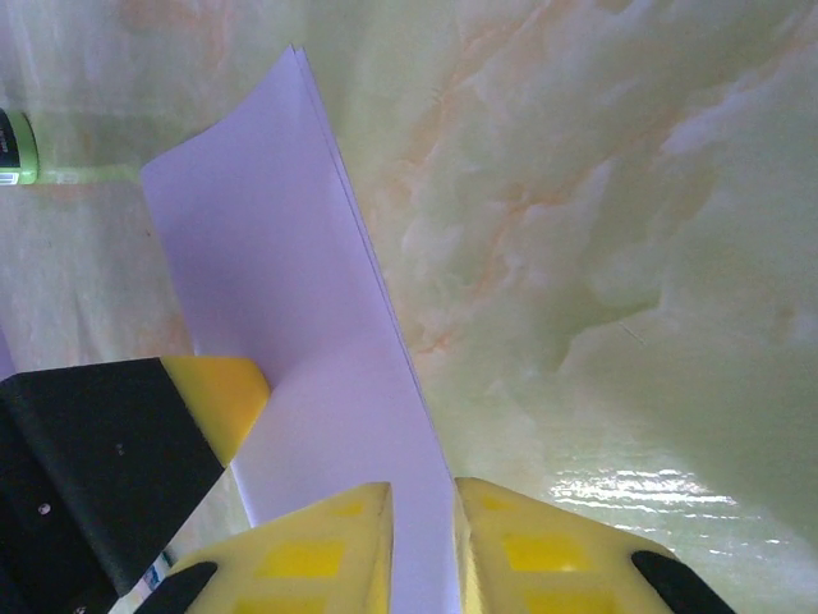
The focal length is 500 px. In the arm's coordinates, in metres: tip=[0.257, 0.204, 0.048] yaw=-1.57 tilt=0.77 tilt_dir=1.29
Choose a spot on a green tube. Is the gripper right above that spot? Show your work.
Green tube: at (18, 147)
Where the gripper would land: (526, 431)
Error right in the picture: about -0.367 m
Error up in the picture: about 0.091 m
Picture right, in the arm's axes = (cos(yaw), sin(yaw)) = (cos(-1.57), sin(-1.57)) = (0.001, -1.000)
Picture up, in the arm's axes = (-sin(yaw), cos(yaw)) = (1.000, 0.001)
Move = error right * picture right + error up * picture up = -0.367 * (0.001, -1.000) + 0.091 * (1.000, 0.001) = (0.091, 0.367) m
Goal = tip + move = (0.257, 0.204) + (0.091, 0.367) = (0.348, 0.571) m
Length of the move = sqrt(0.091^2 + 0.367^2) = 0.378 m
Lined up (within 0.02 m)? 0.378 >= 0.02, so no
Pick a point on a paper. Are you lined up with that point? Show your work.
Paper: at (279, 287)
Where the gripper would land: (526, 431)
Error right in the picture: about -0.097 m
Error up in the picture: about 0.025 m
Picture right, in the arm's axes = (cos(yaw), sin(yaw)) = (cos(-1.57), sin(-1.57)) = (0.001, -1.000)
Picture up, in the arm's axes = (-sin(yaw), cos(yaw)) = (1.000, 0.001)
Move = error right * picture right + error up * picture up = -0.097 * (0.001, -1.000) + 0.025 * (1.000, 0.001) = (0.025, 0.097) m
Goal = tip + move = (0.257, 0.204) + (0.025, 0.097) = (0.282, 0.301) m
Length of the move = sqrt(0.025^2 + 0.097^2) = 0.100 m
Lined up (within 0.02 m)? 0.100 >= 0.02, so no
